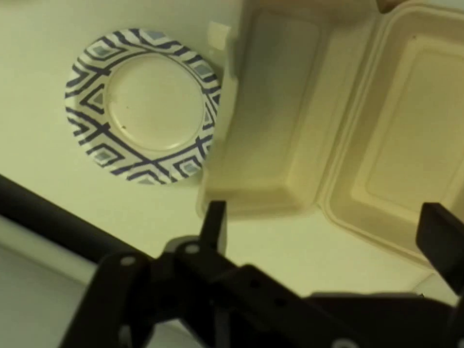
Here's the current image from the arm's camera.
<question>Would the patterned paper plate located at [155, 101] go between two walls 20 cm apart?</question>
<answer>yes</answer>
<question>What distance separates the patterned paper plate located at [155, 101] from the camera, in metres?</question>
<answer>0.36 m</answer>
